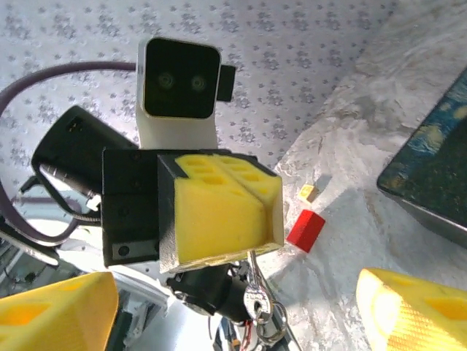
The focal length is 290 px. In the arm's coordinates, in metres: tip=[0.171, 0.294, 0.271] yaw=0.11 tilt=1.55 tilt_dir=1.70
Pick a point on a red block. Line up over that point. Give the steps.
Red block: pixel (307, 228)
Going straight down, the gripper lands: below the image
Error right in the image ~ -0.078 m
Error up in the image ~ 0.292 m
Image right, in the arm's axes = (cos(yaw), sin(yaw)) = (cos(0.11), sin(0.11)) = (0.994, 0.110)
Image up, in the arm's axes = (-sin(yaw), cos(yaw)) = (-0.110, 0.994)
Move = error right * image right + error up * image up = -0.078 * (0.994, 0.110) + 0.292 * (-0.110, 0.994) = (-0.110, 0.282) m
Target = tip + move = (0.171, 0.294) + (-0.110, 0.282) = (0.061, 0.576) m
Length of the move = sqrt((-0.110)**2 + 0.282**2) = 0.303 m
Already lined up (within 0.02 m)? 0.303 >= 0.02, so no
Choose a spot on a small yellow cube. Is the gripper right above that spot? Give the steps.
Small yellow cube: pixel (309, 193)
Going straight down, the gripper lands: below the image
Error right in the image ~ -0.054 m
Error up in the image ~ 0.375 m
Image right, in the arm's axes = (cos(yaw), sin(yaw)) = (cos(0.11), sin(0.11)) = (0.994, 0.110)
Image up, in the arm's axes = (-sin(yaw), cos(yaw)) = (-0.110, 0.994)
Move = error right * image right + error up * image up = -0.054 * (0.994, 0.110) + 0.375 * (-0.110, 0.994) = (-0.095, 0.367) m
Target = tip + move = (0.171, 0.294) + (-0.095, 0.367) = (0.076, 0.661) m
Length of the move = sqrt((-0.095)**2 + 0.367**2) = 0.379 m
Lined up (within 0.02 m)? 0.379 >= 0.02, so no
